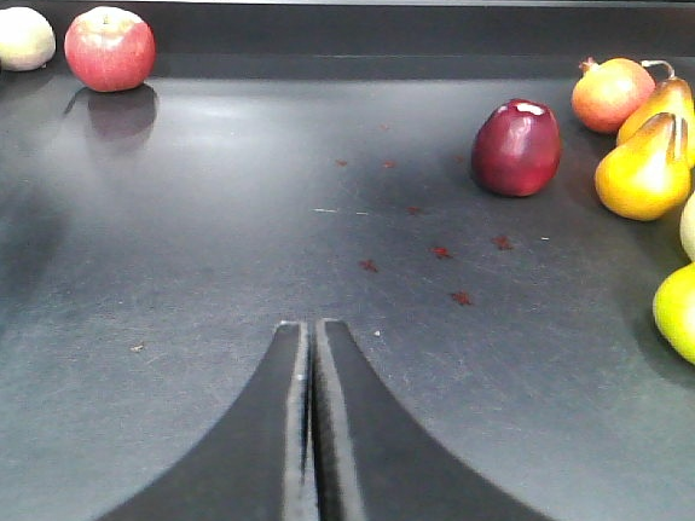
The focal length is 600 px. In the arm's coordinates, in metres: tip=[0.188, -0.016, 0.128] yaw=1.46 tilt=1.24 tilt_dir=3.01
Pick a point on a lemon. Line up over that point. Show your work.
Lemon: at (675, 296)
Spot straight below the gripper: below the image
Error right in the image ≈ 0.262 m
Error up in the image ≈ 0.201 m
Image right, in the arm's axes = (cos(yaw), sin(yaw)) = (cos(1.46), sin(1.46)) = (0.111, 0.994)
Image up, in the arm's axes = (-sin(yaw), cos(yaw)) = (-0.994, 0.111)
Move = error right × image right + error up × image up = 0.262 × (0.111, 0.994) + 0.201 × (-0.994, 0.111) = (-0.171, 0.283) m
New position = tip + move = (0.188, -0.016) + (-0.171, 0.283) = (0.017, 0.267) m
Length of the move = √((-0.171)² + 0.283²) = 0.331 m
Lined up before the move (within 0.02 m)? 0.331 ≥ 0.02, so no
